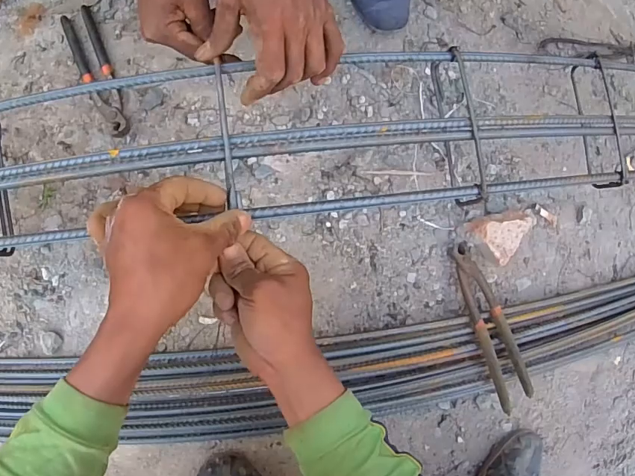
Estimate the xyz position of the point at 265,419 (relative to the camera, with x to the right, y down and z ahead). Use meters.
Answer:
(-0.053, 0.213, 0.507)

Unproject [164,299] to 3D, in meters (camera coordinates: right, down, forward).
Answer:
(-0.098, 0.040, 0.282)

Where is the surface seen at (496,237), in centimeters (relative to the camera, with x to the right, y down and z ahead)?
(23.8, 0.1, 57.4)

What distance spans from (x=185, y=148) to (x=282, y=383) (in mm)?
207

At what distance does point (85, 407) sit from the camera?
0.830 feet

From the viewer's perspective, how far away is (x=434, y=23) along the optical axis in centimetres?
63.1

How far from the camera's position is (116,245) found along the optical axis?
280mm

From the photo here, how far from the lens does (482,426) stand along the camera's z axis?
0.580 metres

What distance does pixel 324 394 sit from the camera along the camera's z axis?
0.357 m

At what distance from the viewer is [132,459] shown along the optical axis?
0.495 metres

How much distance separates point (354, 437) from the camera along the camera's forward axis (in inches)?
13.78

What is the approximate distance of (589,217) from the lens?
24.96 inches

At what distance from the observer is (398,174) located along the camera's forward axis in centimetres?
60.5
